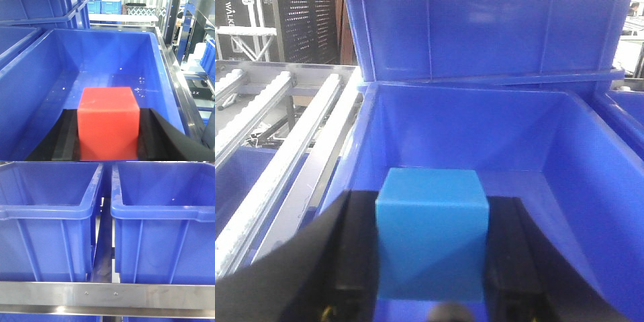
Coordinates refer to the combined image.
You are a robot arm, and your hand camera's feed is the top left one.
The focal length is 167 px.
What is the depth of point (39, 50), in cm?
48.2
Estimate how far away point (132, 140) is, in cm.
9.7
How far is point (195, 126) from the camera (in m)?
0.437
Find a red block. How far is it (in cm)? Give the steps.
Pixel: (108, 122)
Edge pixels: (77, 123), (139, 123)
Apparent size = 139 − 77 = 62 px
True size ≈ 3.5 cm
Distance = focal length × true size / apparent size = 167 × 3.5 / 62 = 9.4 cm
